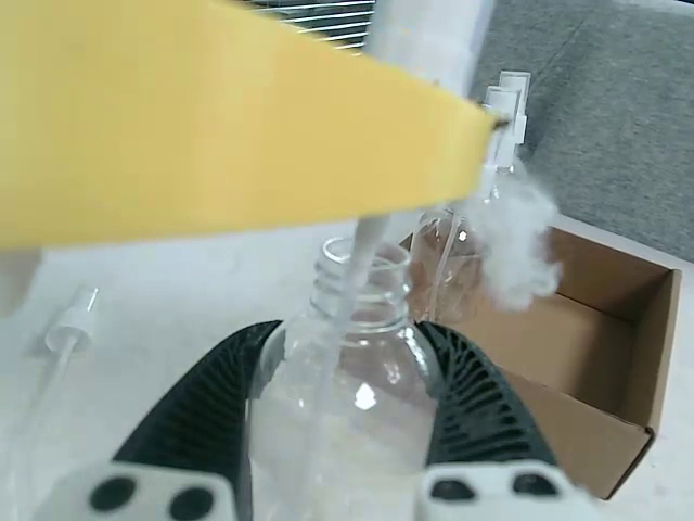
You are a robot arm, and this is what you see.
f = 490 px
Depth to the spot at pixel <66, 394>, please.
248 mm
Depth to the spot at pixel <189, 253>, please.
350 mm
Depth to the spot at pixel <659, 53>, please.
355 mm
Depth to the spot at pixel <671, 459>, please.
248 mm
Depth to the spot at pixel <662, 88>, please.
363 mm
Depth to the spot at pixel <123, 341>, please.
280 mm
